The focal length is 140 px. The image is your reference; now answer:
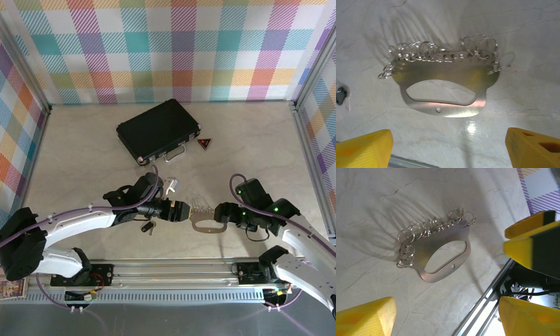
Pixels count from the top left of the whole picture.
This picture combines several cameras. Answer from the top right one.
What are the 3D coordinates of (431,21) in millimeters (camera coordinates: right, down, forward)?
(-18, -76, 164)

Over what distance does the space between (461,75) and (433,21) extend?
7.3 cm

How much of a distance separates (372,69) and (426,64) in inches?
4.16

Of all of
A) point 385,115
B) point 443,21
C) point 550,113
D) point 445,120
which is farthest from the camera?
point 385,115

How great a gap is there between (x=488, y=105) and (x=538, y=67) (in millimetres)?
62

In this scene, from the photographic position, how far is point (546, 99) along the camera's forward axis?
132 mm

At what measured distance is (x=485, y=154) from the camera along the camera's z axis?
17.1 centimetres

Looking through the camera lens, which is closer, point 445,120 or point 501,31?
point 501,31

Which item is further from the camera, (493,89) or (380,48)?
(380,48)

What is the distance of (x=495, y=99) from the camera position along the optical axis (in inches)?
5.98

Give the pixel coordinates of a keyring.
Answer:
[451, 70]

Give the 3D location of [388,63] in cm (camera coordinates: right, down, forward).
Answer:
(-8.6, -3.1, 20.5)

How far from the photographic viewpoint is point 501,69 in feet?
0.469

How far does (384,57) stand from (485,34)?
0.150 m

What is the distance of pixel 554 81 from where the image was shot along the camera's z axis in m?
0.126

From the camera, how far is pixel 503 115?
152 mm

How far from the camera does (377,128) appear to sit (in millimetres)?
249

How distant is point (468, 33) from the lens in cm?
14.9
